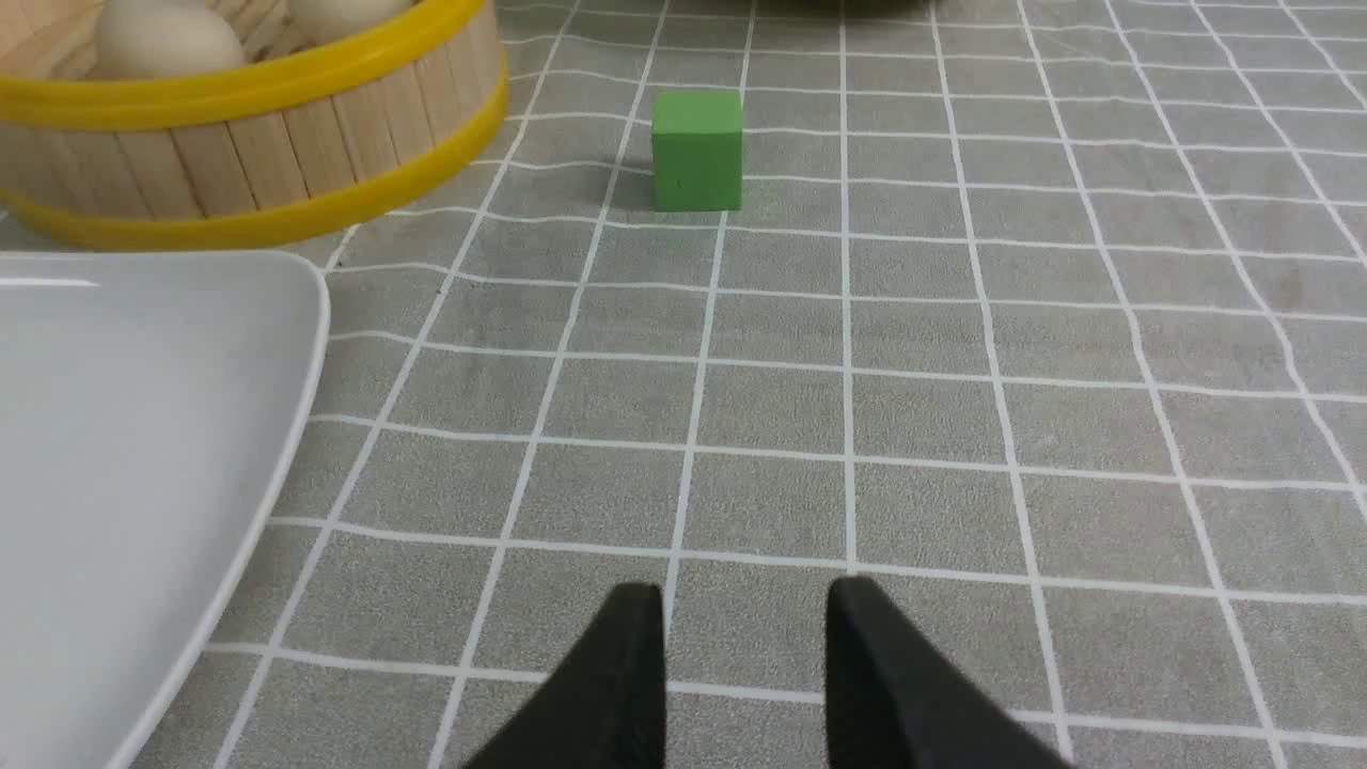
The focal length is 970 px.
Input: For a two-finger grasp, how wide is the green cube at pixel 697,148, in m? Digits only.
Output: 0.033
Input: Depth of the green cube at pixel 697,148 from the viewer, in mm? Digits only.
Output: 353
